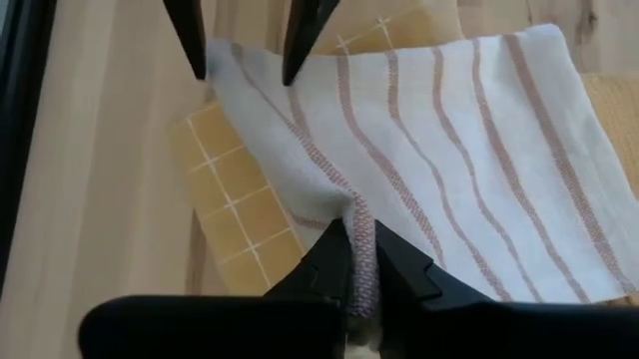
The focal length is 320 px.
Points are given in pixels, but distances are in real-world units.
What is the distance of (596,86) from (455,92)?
0.108 meters

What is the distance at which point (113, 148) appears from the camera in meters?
0.248

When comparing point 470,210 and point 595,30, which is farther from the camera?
point 595,30

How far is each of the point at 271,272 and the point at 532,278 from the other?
6.10 inches

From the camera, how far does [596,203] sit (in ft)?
0.624

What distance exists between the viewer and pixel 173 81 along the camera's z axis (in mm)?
253

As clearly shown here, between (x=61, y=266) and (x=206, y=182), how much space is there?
0.430ft

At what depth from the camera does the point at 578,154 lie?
0.642ft

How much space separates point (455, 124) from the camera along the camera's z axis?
0.200m

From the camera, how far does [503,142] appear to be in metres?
0.200

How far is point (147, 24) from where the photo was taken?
0.261 meters

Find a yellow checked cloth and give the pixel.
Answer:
(232, 184)

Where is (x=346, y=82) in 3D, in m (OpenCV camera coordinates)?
(0.015, -0.063, 0.199)

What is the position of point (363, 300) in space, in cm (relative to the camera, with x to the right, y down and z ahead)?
(1.0, 2.7, 7.5)

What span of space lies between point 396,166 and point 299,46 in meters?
0.085

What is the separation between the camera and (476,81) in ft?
0.674

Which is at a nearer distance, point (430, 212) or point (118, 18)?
point (430, 212)

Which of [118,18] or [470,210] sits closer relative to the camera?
[470,210]
